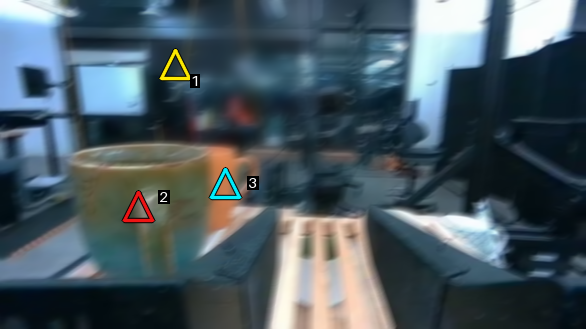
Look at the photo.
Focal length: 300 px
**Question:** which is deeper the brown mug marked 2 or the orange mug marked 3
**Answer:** orange mug

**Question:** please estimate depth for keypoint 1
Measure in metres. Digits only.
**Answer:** 4.42

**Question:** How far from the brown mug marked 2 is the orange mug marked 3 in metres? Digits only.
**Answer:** 0.20

